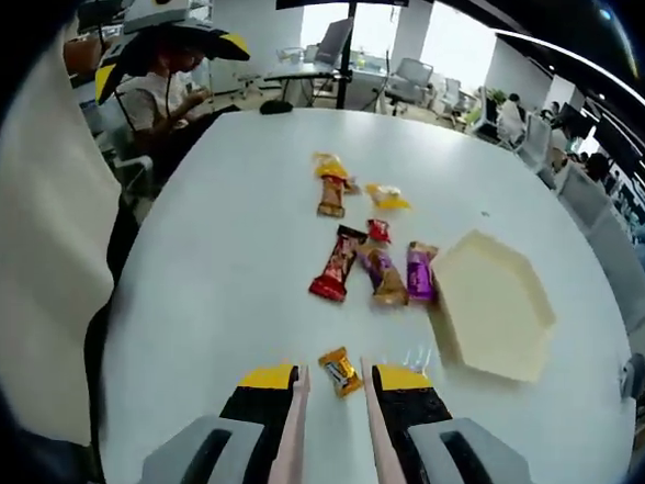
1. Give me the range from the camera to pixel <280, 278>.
Its depth is about 24.3 cm.
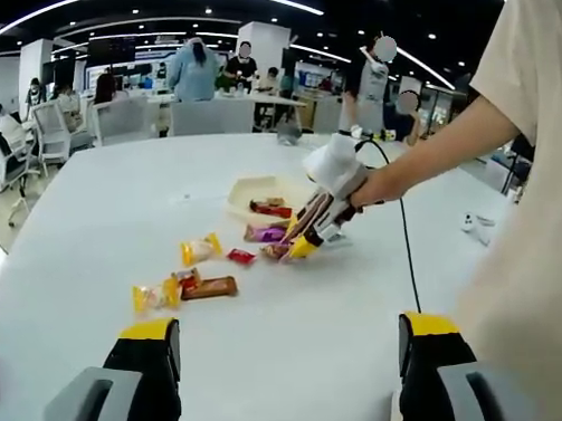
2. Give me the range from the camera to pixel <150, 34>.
Its depth is about 415.8 cm.
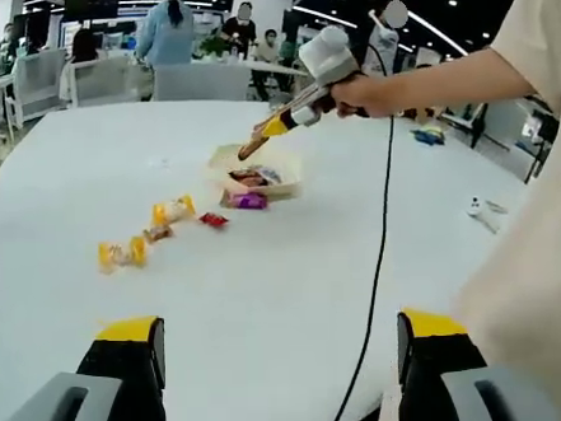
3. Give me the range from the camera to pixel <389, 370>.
Its depth is about 26.1 cm.
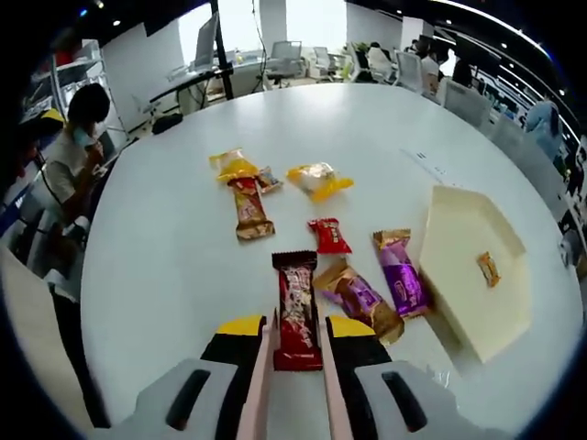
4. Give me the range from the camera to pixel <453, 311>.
Its depth is about 10.1 cm.
